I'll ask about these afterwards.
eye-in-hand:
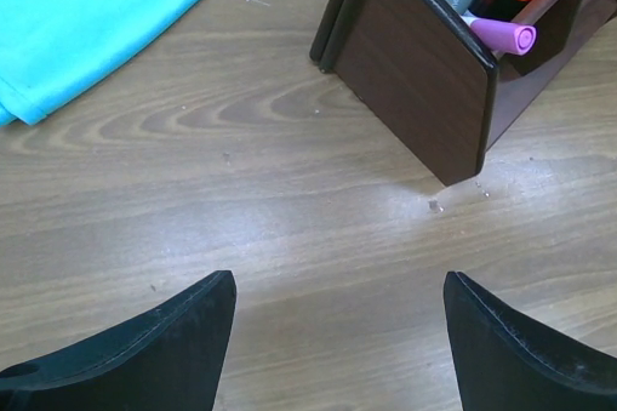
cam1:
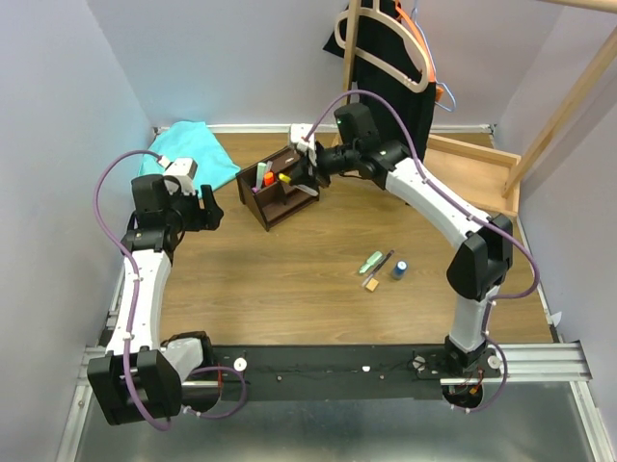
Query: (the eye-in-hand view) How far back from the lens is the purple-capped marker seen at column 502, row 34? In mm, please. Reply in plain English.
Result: 207 millimeters from the camera.
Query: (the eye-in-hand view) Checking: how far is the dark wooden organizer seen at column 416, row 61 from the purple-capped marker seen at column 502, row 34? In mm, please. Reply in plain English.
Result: Approximately 57 millimeters.
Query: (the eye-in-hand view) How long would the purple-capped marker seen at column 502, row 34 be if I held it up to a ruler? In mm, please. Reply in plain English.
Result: Looks like 30 millimeters.
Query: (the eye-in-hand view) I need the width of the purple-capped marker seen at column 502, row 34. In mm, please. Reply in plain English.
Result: 12 millimeters or so.
